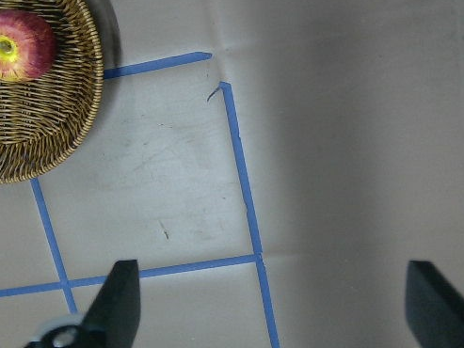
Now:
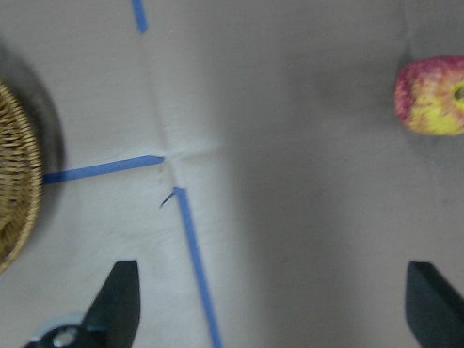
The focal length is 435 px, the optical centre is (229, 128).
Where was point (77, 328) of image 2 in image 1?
on the gripper
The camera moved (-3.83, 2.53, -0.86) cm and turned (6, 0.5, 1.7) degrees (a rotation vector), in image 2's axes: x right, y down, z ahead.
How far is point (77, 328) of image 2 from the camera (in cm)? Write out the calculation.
Same point in image 1: it moves with the camera, so can't triangulate
Estimated depth ≈ 10.8 cm
